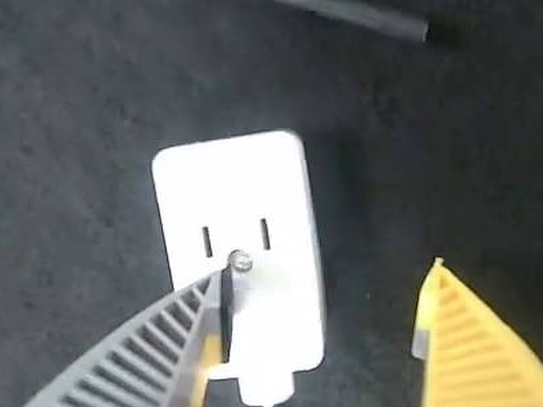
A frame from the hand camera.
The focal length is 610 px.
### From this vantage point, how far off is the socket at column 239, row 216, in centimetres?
Maybe 12.1 cm.

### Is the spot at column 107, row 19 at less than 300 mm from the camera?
Yes.

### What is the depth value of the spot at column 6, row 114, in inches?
Depth: 5.8 in.

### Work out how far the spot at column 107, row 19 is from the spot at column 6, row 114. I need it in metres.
Best guess: 0.034 m.

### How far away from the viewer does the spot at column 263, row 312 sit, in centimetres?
12.2 cm or so.

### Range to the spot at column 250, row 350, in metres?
Roughly 0.123 m.

